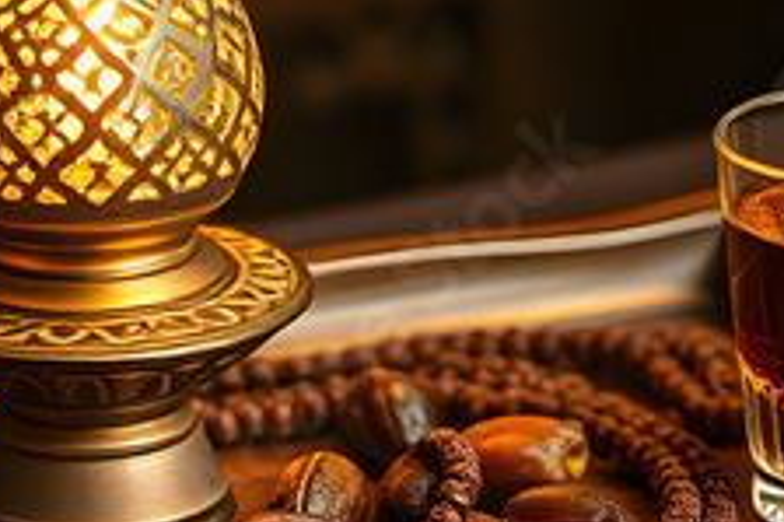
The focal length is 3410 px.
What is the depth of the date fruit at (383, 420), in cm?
83.5
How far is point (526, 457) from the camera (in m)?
0.810
